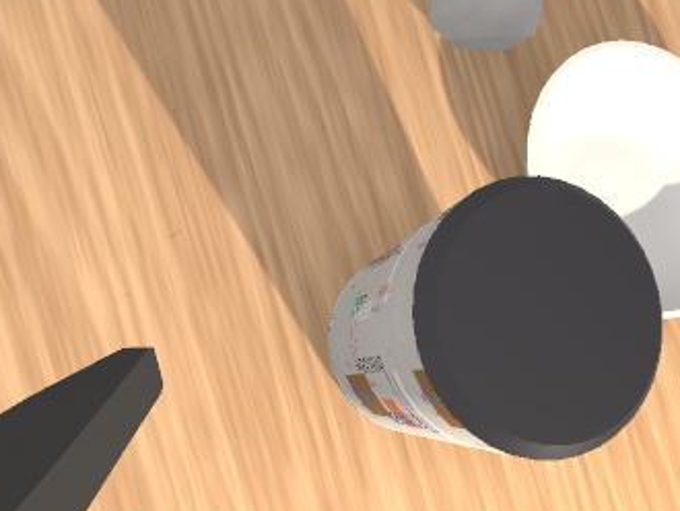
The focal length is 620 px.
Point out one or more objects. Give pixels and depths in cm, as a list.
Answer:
- bowl (654, 163): 29.5 cm
- can (505, 324): 14.4 cm

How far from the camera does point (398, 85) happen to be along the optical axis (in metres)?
0.28

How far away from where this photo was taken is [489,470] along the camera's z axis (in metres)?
0.25

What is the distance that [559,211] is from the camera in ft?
0.50

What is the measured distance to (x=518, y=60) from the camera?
292mm

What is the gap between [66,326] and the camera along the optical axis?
228 mm

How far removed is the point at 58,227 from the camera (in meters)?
0.23

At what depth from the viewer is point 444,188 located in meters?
0.27

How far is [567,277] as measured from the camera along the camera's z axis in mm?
151
